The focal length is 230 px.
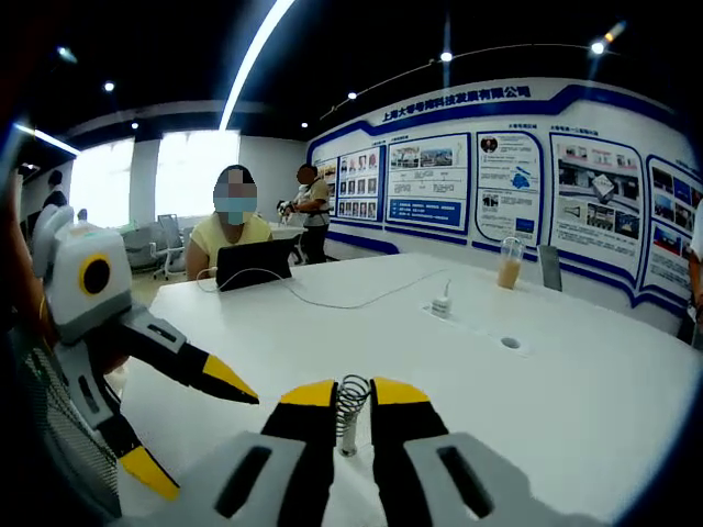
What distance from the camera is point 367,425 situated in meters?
0.20

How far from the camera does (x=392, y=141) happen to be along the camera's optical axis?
2.63m

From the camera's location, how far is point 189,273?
75.0 cm

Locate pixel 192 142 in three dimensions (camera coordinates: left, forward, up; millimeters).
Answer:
(3009, 2980, 2398)

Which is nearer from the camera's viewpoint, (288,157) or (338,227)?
(338,227)

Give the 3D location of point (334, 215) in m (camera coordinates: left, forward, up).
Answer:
(0.364, 3.944, 0.975)

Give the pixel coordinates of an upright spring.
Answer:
(352, 401)

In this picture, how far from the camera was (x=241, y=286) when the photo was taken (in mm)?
577

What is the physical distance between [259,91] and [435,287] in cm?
399.1

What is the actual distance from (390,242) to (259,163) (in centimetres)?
314.6

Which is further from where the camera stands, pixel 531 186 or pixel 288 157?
pixel 288 157

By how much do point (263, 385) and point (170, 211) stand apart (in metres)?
4.51

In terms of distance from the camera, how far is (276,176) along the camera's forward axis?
427.5 centimetres

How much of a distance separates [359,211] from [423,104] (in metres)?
1.81

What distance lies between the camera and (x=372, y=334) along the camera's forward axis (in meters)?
0.39

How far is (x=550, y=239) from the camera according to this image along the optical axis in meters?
1.40

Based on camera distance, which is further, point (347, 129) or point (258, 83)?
point (347, 129)

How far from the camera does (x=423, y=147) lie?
7.538ft
